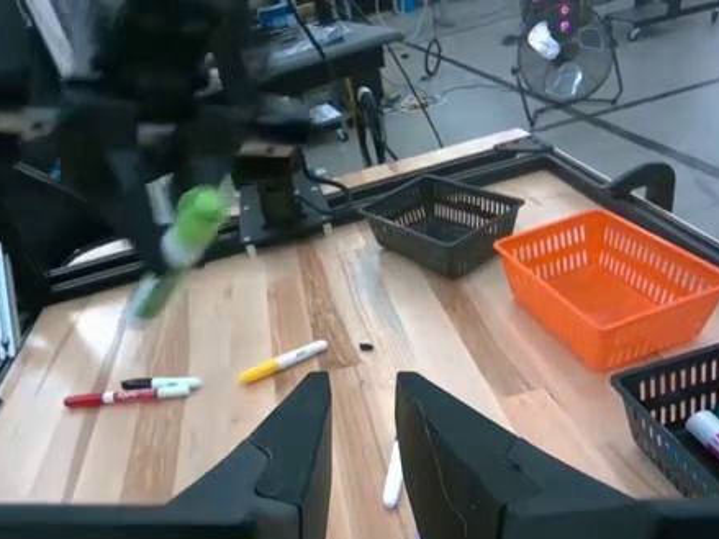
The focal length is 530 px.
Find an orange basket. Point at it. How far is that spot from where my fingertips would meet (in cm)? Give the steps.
Where the fingertips would meet: at (362, 387), depth ≈ 10.9 cm
Orange basket: at (624, 295), depth ≈ 47.3 cm
Ahead = object depth - fingertip depth = 47.3 - 10.9 = 36.4 cm
Right of the fingertips ≈ 27.0 cm
Down from the fingertips ≈ -2.0 cm
Distance = √(ahead² + right² + down²) = √(36.4² + 27.0² + (-2.0)²) = 45.4 cm
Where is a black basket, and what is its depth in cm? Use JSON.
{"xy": [438, 220], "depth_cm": 66.4}
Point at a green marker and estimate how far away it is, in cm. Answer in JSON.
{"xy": [190, 235], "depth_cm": 22.8}
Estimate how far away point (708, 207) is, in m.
2.01
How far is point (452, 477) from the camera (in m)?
0.07
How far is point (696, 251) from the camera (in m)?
0.48
